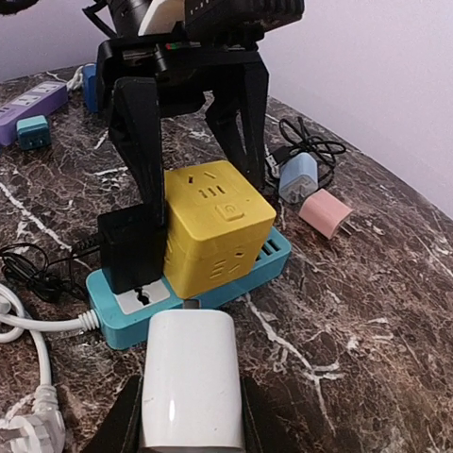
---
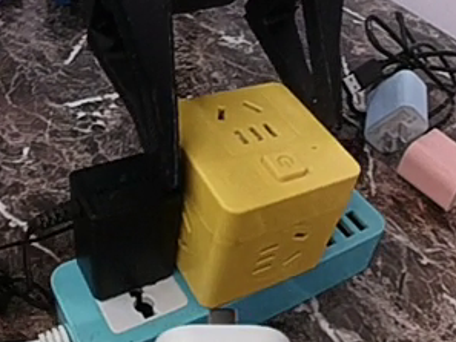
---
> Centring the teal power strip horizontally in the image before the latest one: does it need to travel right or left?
Right.
